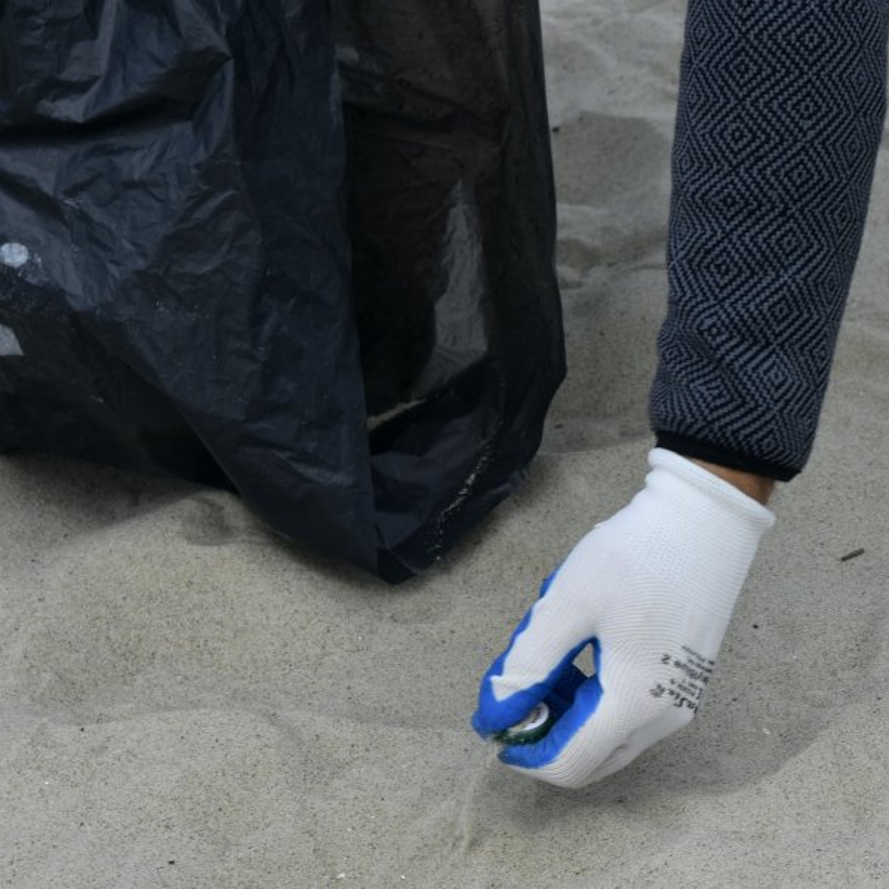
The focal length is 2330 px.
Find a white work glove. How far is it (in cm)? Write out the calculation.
Location: (626, 626)
Edges: (525, 771), (726, 483)
Span in pixels = √((726 - 525)² + (771 - 483)²) = 351 px
Real span ≈ 17.5 cm
Distance = focal length · real span / span in pixels = 2330 · 17.5 / 351 = 116.2 cm
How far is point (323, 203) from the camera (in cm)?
133.2
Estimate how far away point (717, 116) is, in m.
1.15
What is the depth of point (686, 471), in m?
1.16
